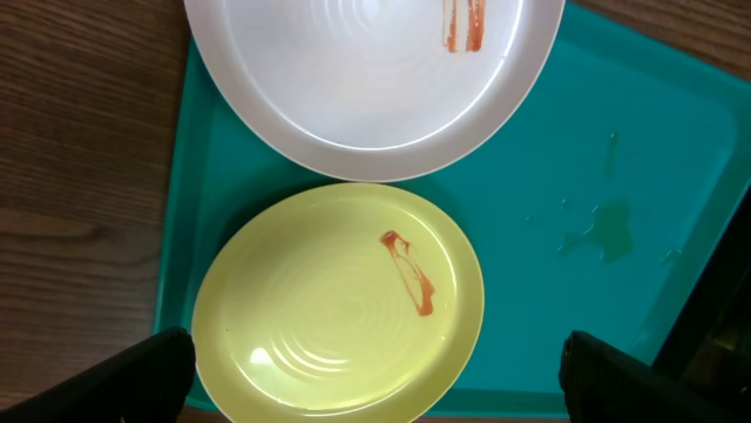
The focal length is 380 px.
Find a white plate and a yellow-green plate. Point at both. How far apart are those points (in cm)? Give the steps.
White plate: pixel (343, 80), depth ≈ 21.1 cm
Yellow-green plate: pixel (337, 316), depth ≈ 26.0 cm
Difference in the image plane ≈ 14.5 cm
Depth difference = 26.0 - 21.1 = 4.9 cm
Distance = sqrt(difference in the image plane^2 + depth difference^2) = sqrt(14.5^2 + 4.9^2) = 15.3 cm
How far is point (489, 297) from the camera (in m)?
0.29
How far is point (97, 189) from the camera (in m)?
0.21
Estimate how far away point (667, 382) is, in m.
0.07
